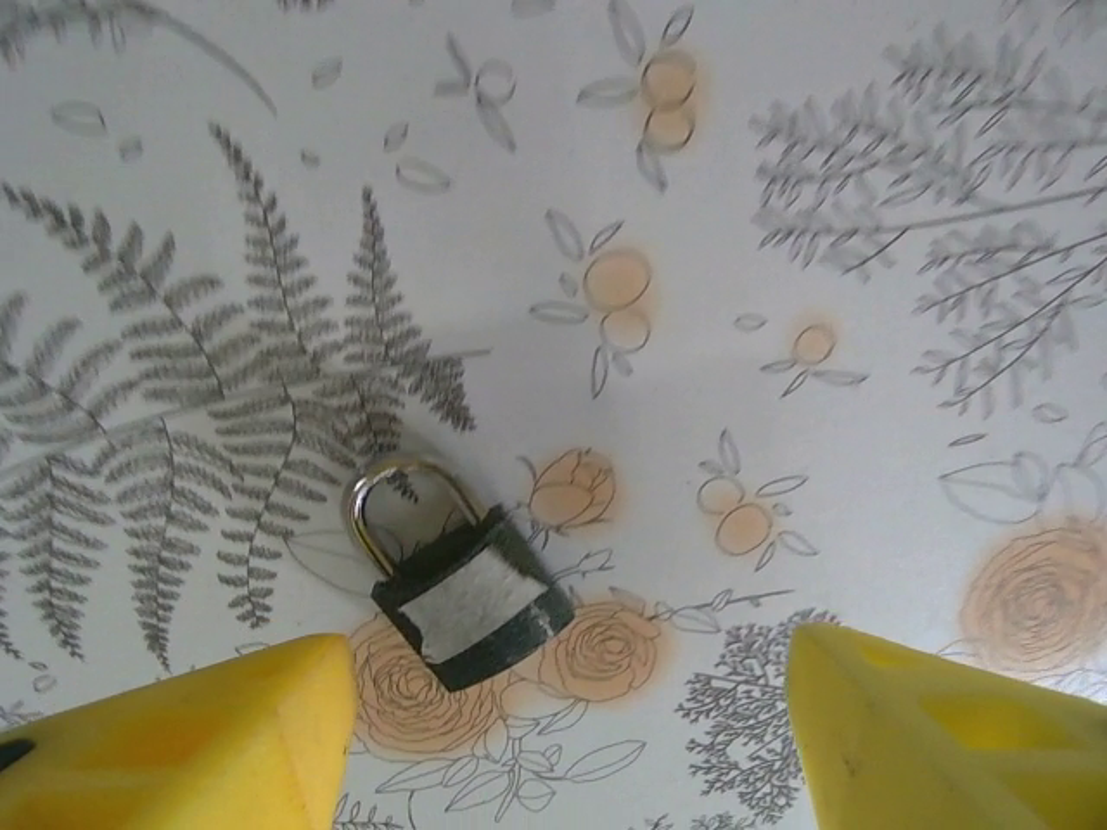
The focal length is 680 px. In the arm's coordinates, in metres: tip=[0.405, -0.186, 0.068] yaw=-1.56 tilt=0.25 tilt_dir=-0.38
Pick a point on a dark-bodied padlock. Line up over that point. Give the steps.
Dark-bodied padlock: pixel (474, 604)
Going straight down, the gripper lands at: (547, 523)
Gap right in the picture ≈ -0.015 m
Gap up in the picture ≈ -0.011 m
Picture right, in the arm's axes = (cos(yaw), sin(yaw)) = (cos(-1.56), sin(-1.56)) = (0.011, -1.000)
Picture up, in the arm's axes = (-sin(yaw), cos(yaw)) = (1.000, 0.011)
Move = gap right × picture right + gap up × picture up = -0.015 × (0.011, -1.000) + (-0.011) × (1.000, 0.011) = (-0.011, 0.015) m
Goal = tip + move = (0.405, -0.186) + (-0.011, 0.015) = (0.394, -0.171) m
Distance to move = √((-0.011)² + 0.015²) = 0.019 m
Already lined up (within 0.02 m)? 0.019 < 0.02, so yes
